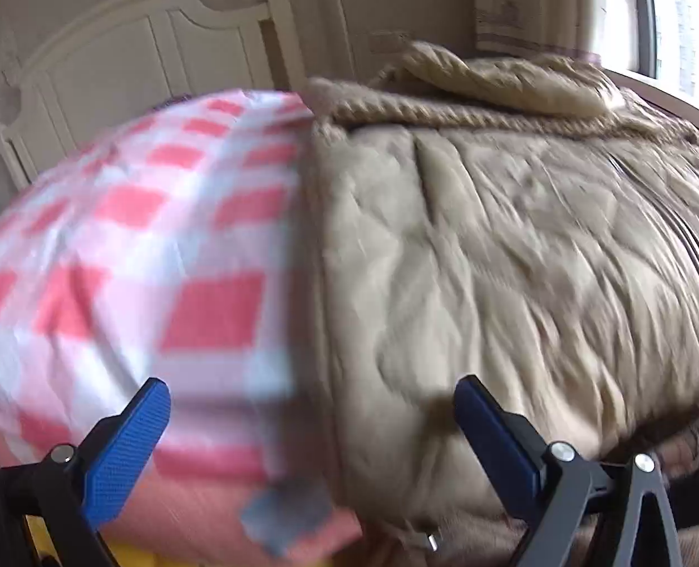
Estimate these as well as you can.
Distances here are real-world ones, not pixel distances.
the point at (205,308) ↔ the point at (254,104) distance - 520 mm
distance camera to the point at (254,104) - 556 mm
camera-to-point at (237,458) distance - 127 mm
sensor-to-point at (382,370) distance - 120 mm
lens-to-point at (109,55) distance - 890 mm
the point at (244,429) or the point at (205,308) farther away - The point at (205,308)
